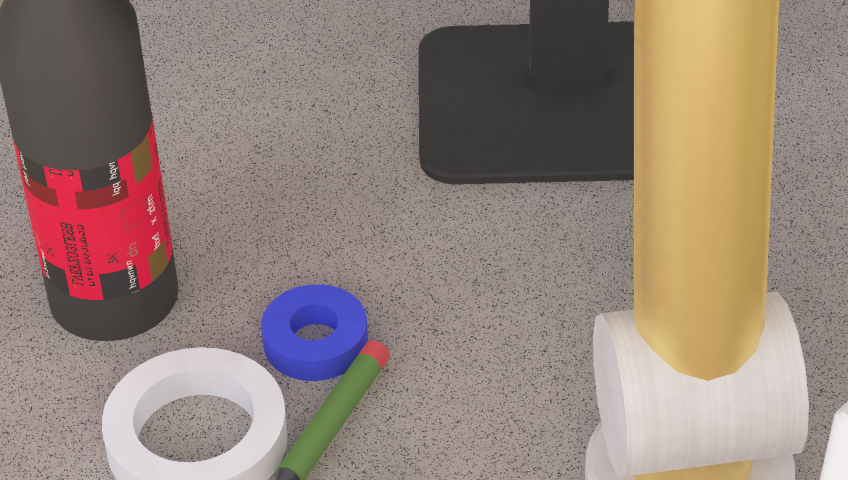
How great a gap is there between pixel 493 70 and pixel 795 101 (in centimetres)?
22.4

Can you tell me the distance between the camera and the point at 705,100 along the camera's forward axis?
109.1 cm

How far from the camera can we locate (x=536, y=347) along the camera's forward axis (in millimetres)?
1404

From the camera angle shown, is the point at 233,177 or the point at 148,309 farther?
the point at 233,177

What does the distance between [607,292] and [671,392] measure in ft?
0.833

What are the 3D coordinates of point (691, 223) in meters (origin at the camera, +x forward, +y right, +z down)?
(1.135, 0.142, -0.009)

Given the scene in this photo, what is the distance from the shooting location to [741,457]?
1220 millimetres

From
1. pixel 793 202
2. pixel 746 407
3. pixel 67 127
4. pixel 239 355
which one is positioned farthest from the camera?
pixel 793 202

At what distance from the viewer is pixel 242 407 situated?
4.507 feet

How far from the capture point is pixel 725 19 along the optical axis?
1066mm

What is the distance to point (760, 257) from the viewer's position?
1.163m

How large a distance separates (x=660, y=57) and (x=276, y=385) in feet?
1.274

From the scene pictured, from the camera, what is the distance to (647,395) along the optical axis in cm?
118.8

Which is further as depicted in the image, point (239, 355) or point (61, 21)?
point (239, 355)

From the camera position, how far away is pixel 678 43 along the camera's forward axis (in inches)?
42.41

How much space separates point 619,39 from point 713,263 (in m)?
0.493

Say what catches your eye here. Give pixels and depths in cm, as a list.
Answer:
- monitor (529,98): 156.6 cm

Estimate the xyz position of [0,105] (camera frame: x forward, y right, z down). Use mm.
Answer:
(1592, -316, -100)
